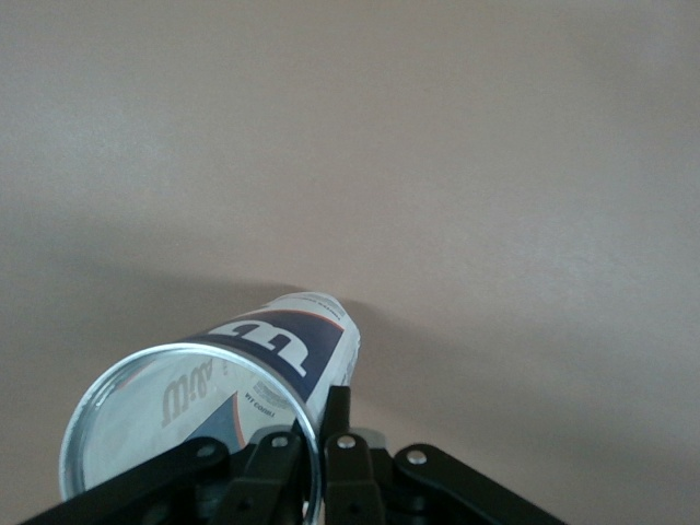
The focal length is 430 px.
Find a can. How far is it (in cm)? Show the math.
Location: (288, 352)
Opposite edges: (91, 386), (323, 408)
Apparent size = √((323 - 91)² + (408 - 386)²) = 233 px
Physical size ≈ 7.6 cm
Depth = focal length · physical size / apparent size = 430 · 7.6 / 233 = 14.0 cm
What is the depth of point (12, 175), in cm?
33.6
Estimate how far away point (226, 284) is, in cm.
34.9
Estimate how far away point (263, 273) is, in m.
0.349
